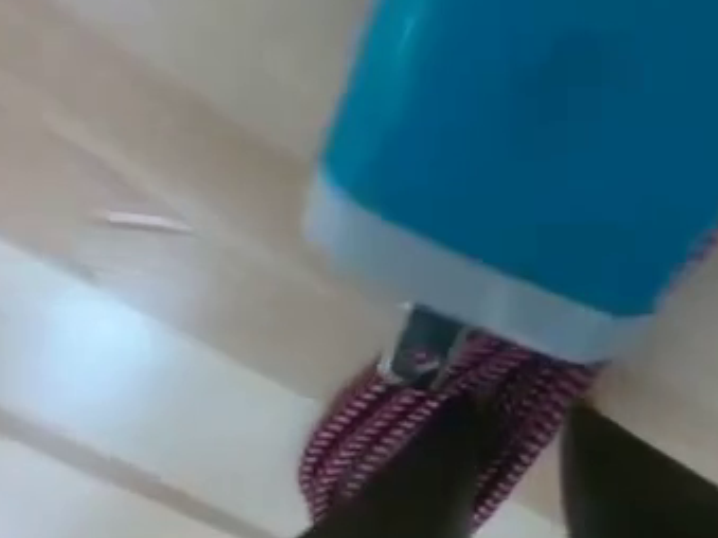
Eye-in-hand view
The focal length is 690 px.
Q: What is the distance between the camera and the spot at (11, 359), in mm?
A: About 124 mm.
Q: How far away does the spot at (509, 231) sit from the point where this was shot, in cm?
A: About 6.2 cm.
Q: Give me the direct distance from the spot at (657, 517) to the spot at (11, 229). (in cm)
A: About 9.5 cm.
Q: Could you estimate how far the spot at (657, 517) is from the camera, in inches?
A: About 2.5 in.
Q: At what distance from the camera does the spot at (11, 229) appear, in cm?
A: About 10.7 cm.
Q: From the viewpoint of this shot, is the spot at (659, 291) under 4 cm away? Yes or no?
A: No.
